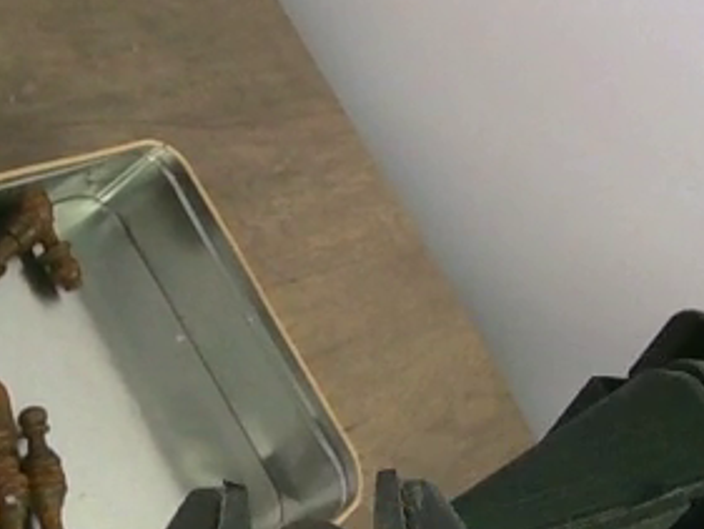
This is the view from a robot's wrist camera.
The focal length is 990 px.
At what distance from the camera does the spot at (377, 352) appear?
(a) 58 centimeters (b) 32 centimeters (c) 107 centimeters
(a) 58 centimeters
I'd like the distance from the camera to the spot at (434, 41).
(a) 70 centimeters (b) 101 centimeters
(a) 70 centimeters
So how far away from us is the spot at (61, 219) in this picture?
(a) 96 centimeters (b) 44 centimeters
(b) 44 centimeters
What's the camera's distance to the spot at (149, 94)?
(a) 54 centimeters (b) 26 centimeters
(a) 54 centimeters
For this image, determine the depth of the spot at (311, 169).
(a) 117 centimeters (b) 18 centimeters (c) 33 centimeters (d) 63 centimeters
(d) 63 centimeters
